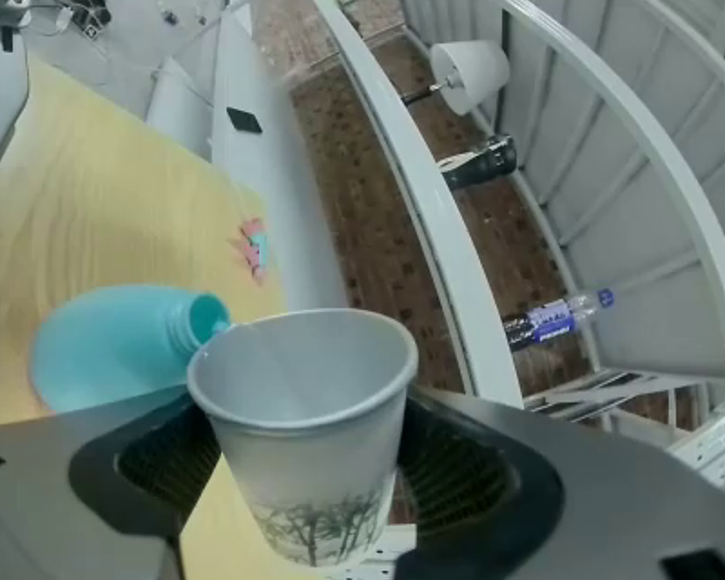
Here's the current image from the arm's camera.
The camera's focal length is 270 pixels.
Operator: how far away is the spot at (345, 193) from the spot at (539, 338)
A. 99.3cm B. 67.7cm C. 46.2cm D. 31.5cm
Robot: A.
Operator: In this image, which is closer: the spot at (394, 316) or the spot at (290, 26)?
A. the spot at (290, 26) B. the spot at (394, 316)
Robot: B.
Operator: How much deeper does the spot at (539, 338) sit in the image than the spot at (294, 403)?
A. 65.4cm B. 33.5cm
Robot: B.
